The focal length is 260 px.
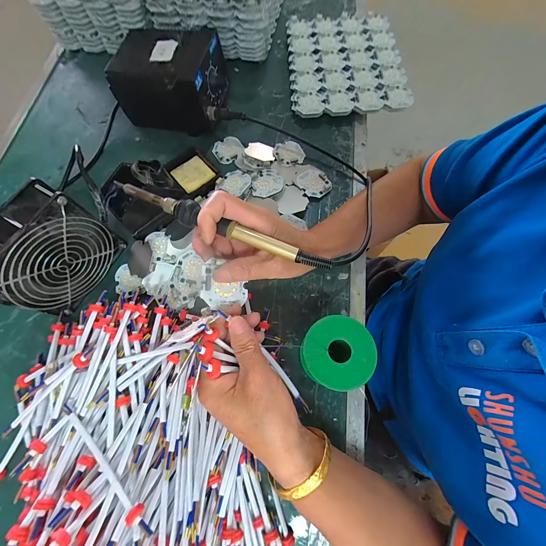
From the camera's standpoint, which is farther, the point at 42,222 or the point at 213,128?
the point at 213,128

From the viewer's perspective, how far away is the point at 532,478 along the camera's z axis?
0.163m

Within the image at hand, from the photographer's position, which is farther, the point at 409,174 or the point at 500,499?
the point at 409,174

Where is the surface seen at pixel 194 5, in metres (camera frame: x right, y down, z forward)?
(-0.121, -0.411, 0.392)

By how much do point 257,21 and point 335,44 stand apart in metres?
0.143

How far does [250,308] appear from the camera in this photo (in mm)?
322

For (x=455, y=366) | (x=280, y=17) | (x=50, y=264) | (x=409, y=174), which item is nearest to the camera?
(x=455, y=366)

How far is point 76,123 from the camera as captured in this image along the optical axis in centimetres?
43.1

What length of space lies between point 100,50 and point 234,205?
539mm

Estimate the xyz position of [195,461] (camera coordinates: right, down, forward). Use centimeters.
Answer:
(-7.3, 17.8, 24.1)

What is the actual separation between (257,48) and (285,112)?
0.127 m

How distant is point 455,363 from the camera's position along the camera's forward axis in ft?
0.744

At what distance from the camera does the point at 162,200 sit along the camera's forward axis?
0.755ft

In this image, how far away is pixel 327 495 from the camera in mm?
201

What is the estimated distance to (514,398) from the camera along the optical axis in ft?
0.589

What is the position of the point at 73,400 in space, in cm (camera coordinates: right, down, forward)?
(-18.9, 12.1, 24.2)

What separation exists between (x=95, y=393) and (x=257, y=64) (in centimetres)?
55.3

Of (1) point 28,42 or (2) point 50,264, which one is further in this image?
(1) point 28,42

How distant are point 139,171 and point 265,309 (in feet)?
0.739

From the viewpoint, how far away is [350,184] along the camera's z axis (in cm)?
38.8

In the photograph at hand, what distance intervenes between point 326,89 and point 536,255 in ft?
1.267

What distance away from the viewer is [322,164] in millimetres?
399

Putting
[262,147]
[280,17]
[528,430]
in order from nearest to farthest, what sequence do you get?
[528,430], [262,147], [280,17]
